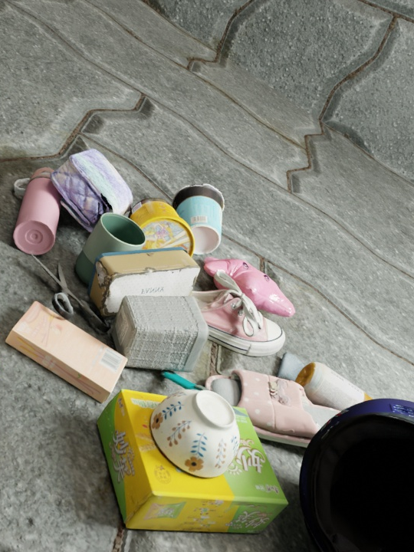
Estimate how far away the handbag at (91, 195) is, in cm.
123.8
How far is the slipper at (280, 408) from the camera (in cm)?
107.7
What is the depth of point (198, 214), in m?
1.361
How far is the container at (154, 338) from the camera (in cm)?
103.8
